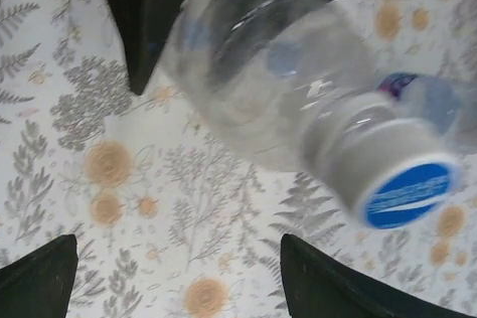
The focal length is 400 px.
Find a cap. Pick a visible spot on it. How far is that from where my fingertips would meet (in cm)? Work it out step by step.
Where the fingertips would meet: pixel (177, 243), depth ~ 14.9 cm
Cap: pixel (394, 170), depth ~ 9.3 cm
Ahead = object depth - fingertip depth = 9.3 - 14.9 = -5.6 cm
Right of the fingertips ~ 5.2 cm
Down from the fingertips ~ -2.4 cm
Total distance = sqrt(ahead**2 + right**2 + down**2) = sqrt((-5.6)**2 + 5.2**2 + (-2.4)**2) = 8.0 cm
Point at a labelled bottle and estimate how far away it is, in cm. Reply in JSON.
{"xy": [272, 64], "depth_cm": 11.8}
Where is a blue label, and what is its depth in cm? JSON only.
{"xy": [413, 193], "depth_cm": 10.0}
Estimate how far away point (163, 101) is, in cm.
35.4
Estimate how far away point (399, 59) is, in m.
0.404
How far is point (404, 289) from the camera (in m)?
0.478
